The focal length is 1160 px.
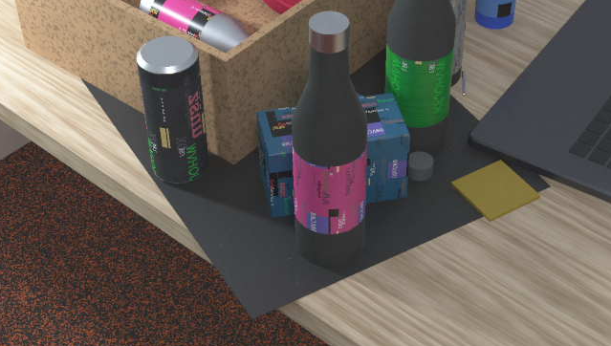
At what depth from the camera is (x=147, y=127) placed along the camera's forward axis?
3.393 feet

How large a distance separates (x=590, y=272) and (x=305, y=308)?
0.797ft

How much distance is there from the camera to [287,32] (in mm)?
1059

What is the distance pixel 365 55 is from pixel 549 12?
0.221 metres

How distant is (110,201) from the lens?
6.731 ft

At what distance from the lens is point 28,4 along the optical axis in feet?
3.858

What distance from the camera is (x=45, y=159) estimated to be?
2138 mm

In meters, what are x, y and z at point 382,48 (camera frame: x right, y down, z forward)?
(0.081, -0.131, 1.213)

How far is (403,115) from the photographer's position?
105.3cm

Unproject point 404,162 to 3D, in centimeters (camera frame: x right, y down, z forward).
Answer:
(8.7, -1.0, 101.6)

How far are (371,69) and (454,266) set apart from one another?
0.928 feet

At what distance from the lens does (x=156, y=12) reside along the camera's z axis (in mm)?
1200

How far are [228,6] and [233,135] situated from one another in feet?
0.849

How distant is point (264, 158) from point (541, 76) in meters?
0.317

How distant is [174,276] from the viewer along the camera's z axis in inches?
75.39

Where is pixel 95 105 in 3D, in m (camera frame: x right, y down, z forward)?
(-0.210, -0.067, 1.154)

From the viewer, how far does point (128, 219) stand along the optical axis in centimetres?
201.7
